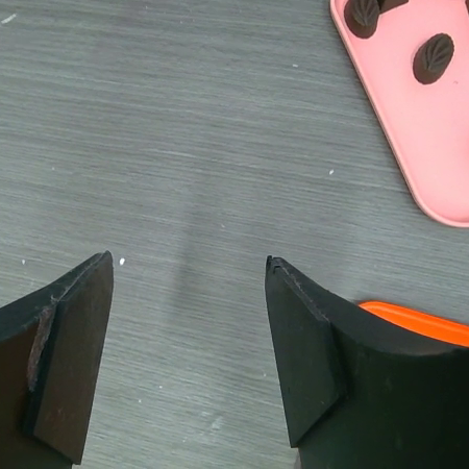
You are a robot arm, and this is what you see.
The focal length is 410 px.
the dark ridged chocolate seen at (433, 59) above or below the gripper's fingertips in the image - above
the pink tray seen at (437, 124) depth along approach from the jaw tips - 167 mm
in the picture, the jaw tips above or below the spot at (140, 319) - above
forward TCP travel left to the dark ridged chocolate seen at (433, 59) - 197 mm
